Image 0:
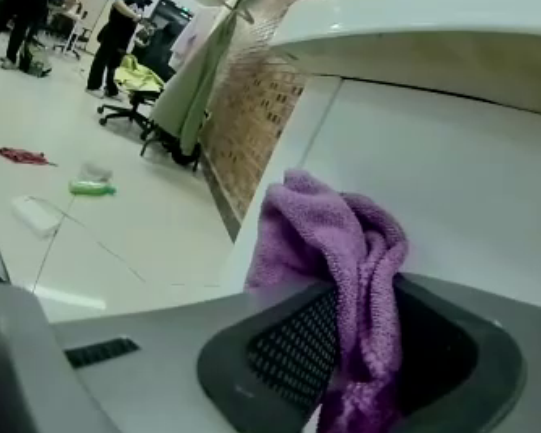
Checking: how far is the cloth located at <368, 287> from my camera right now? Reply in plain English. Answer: Roughly 3.7 inches.
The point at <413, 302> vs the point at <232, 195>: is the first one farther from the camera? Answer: Nope
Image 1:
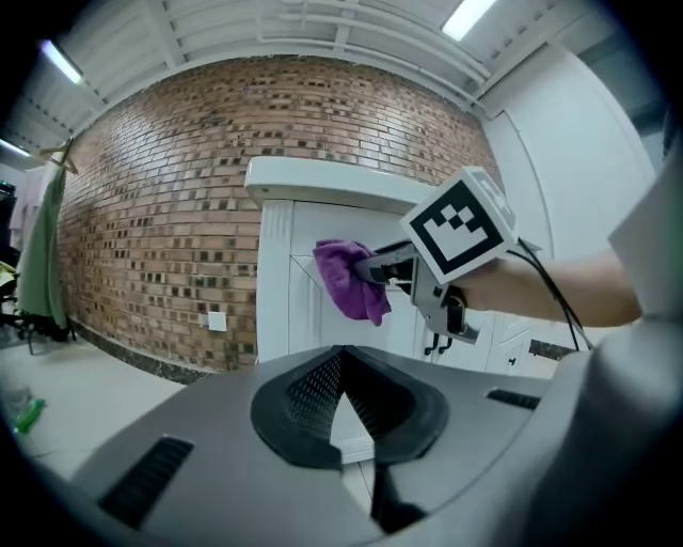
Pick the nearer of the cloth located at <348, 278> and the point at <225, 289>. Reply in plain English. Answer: The cloth located at <348, 278> sits closer.
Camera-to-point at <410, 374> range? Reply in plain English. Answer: 2.6 inches from the camera.
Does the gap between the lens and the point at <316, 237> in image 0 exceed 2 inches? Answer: Yep
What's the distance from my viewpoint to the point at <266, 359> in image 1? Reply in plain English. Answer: The camera is 8.9 inches from the point at <266, 359> in image 1.
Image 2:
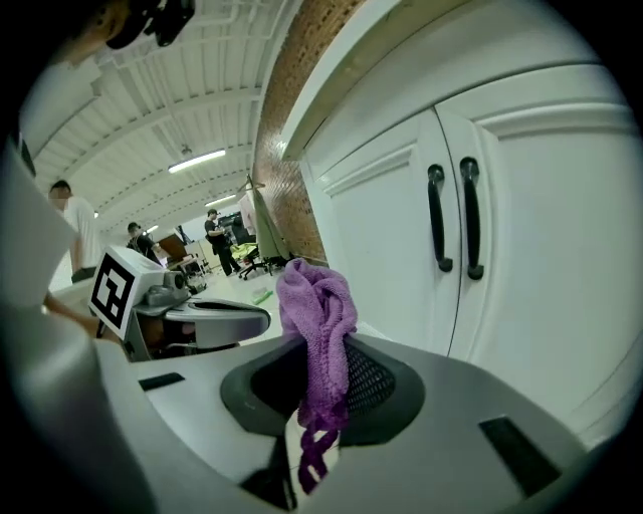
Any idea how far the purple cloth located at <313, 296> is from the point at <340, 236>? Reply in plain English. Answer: Looks like 10.0 inches.
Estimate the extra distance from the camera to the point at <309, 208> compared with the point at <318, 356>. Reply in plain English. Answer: Something like 53.2 inches.
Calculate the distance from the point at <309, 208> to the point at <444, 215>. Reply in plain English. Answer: Straight line: 55.3 inches.
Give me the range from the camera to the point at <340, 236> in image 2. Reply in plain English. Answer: Its depth is about 13.5 inches.
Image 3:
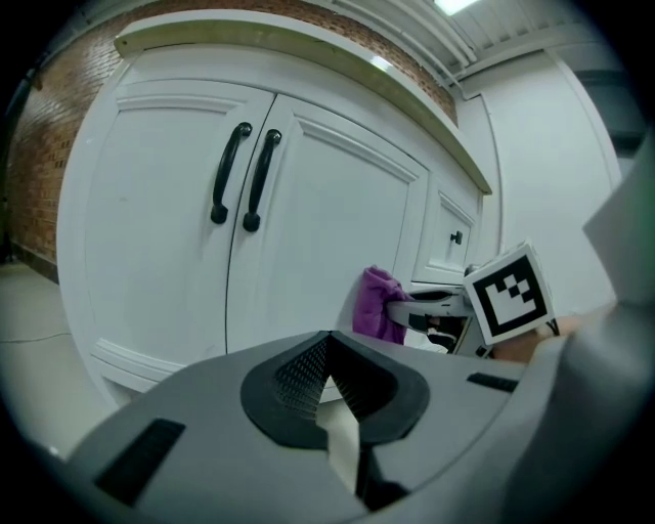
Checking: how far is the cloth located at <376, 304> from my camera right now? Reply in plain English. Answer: Estimated at 7.9 inches.
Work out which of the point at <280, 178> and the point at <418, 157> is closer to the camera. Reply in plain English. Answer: The point at <280, 178> is closer.
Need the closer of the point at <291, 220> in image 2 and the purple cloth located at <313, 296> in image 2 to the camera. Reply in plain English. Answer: The purple cloth located at <313, 296> in image 2 is nearer.
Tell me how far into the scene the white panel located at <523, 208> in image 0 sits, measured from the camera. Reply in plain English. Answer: About 2.2 inches.
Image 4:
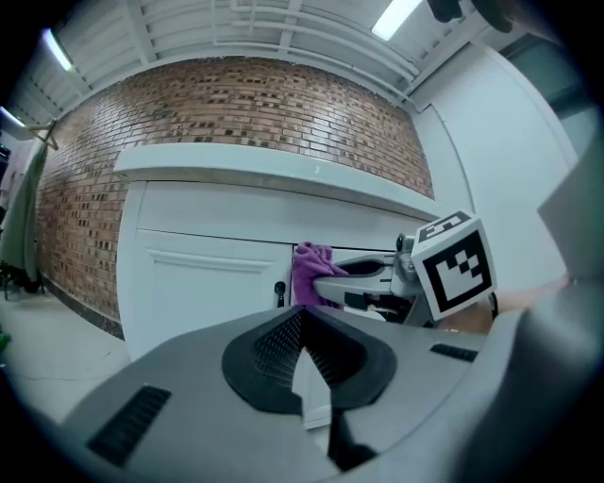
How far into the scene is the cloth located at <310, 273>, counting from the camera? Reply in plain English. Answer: 7.1 inches.
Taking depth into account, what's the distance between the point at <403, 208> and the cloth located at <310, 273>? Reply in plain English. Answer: My estimate is 10.1 inches.
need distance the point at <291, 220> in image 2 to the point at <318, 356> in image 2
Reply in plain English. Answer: Straight line: 83.5 inches.
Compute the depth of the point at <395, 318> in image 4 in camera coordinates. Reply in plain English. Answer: 5.2 inches from the camera.
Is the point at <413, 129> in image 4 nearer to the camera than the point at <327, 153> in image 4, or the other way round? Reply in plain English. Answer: That would be the point at <327, 153> in image 4.
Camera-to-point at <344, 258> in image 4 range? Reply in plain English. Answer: Roughly 10.0 inches from the viewpoint.
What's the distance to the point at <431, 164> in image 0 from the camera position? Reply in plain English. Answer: That's 3.5 inches.
